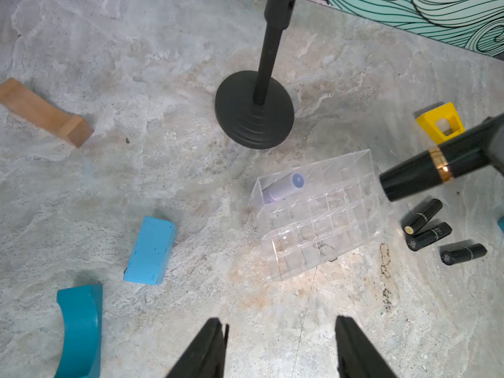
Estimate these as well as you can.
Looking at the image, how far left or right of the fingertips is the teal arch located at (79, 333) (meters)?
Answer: I'd say 0.178 meters to the left.
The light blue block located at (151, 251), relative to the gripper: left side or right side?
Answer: Left, no doubt.
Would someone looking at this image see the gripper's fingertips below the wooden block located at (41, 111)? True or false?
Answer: True.
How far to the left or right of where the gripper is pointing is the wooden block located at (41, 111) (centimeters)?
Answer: Maybe 24.9 centimeters to the left.
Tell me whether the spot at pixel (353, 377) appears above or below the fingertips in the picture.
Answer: The spot at pixel (353, 377) appears below the fingertips in the picture.
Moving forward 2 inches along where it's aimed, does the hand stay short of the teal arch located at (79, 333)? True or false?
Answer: true
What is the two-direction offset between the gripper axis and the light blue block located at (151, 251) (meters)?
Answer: The alignment correction needed for the light blue block located at (151, 251) in the end effector's frame is 0.122 meters to the left and 0.051 meters down.
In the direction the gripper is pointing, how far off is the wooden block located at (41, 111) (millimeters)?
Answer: The wooden block located at (41, 111) is 190 millimeters ahead.
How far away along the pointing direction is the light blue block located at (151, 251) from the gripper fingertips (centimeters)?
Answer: Around 11.1 centimeters forward.
